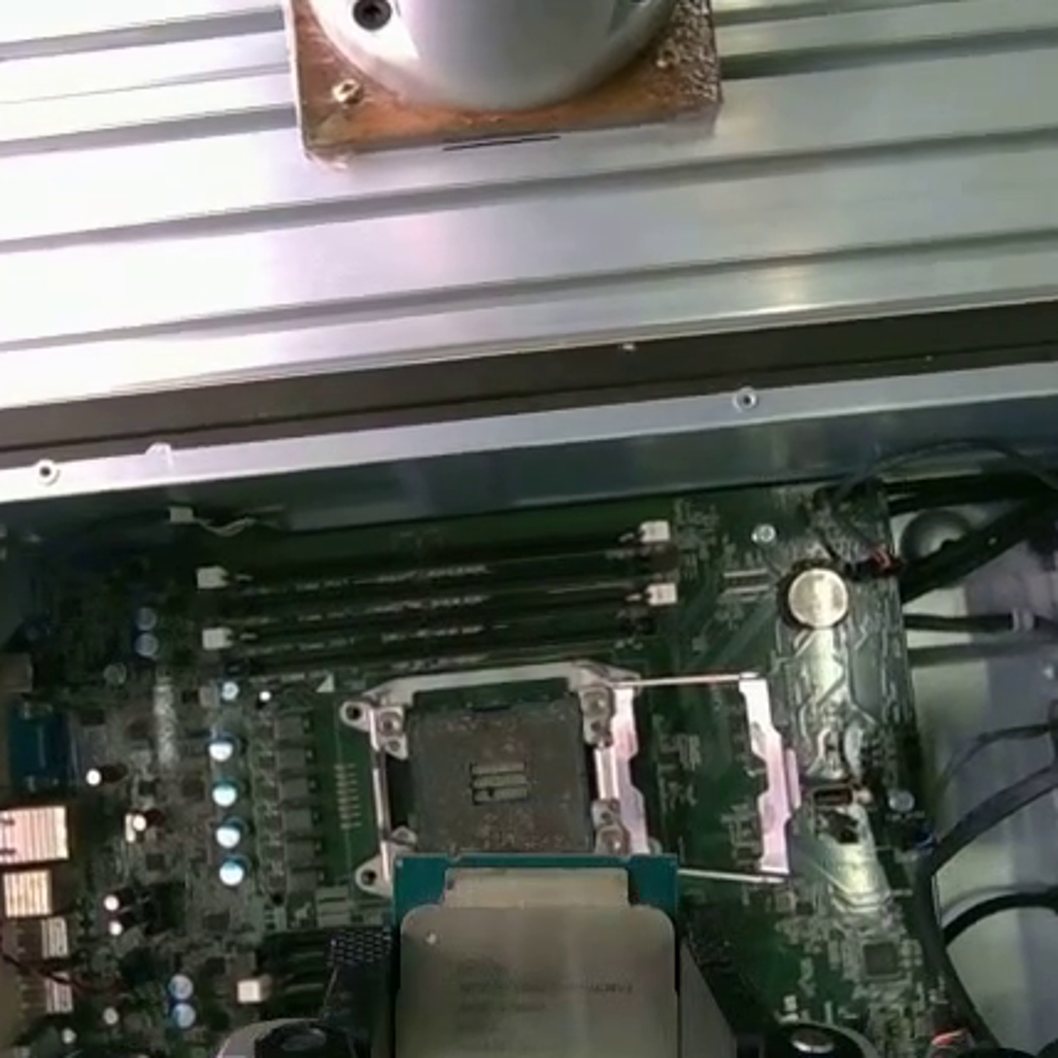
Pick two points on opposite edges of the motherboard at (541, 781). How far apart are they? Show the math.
True size ≈ 30.1 cm
Opposite edges: (13, 781), (910, 781)
Size in the image = 910 - 13 = 897 px
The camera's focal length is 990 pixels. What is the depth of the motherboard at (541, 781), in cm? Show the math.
Distance from the camera = focal length · true size / size in the image = 990 · 30.1 / 897 = 33.2 cm
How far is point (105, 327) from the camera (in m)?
0.367
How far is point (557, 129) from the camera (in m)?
0.365
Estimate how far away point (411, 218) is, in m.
0.369
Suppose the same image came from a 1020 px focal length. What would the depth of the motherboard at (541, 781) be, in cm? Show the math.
Distance from the camera = focal length · true size / size in the image = 1020 · 30.1 / 897 = 34.2 cm
